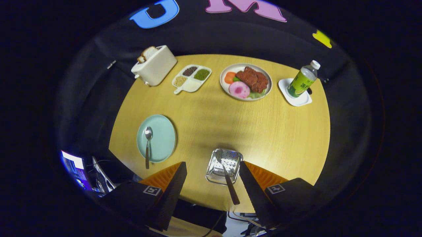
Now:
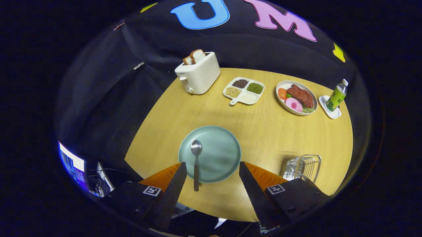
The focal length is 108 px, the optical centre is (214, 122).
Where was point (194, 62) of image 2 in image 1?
[145, 59]
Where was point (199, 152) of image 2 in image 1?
[150, 137]
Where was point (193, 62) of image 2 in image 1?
[145, 60]
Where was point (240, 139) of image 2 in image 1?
[179, 126]
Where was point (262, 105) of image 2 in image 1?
[204, 92]
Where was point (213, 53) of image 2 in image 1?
[164, 46]
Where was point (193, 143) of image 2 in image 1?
[146, 130]
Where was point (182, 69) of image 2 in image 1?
[135, 69]
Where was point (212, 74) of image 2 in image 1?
[165, 65]
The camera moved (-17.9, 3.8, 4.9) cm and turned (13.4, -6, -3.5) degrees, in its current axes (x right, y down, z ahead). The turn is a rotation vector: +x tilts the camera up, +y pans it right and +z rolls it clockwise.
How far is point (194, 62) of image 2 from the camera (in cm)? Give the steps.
Match in image 1: (145, 59)
Lens distortion: too large to triangulate
Estimated depth ≈ 40.7 cm
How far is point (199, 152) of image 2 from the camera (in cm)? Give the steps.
Match in image 1: (150, 137)
Lens distortion: too large to triangulate
Estimated depth ≈ 33.4 cm
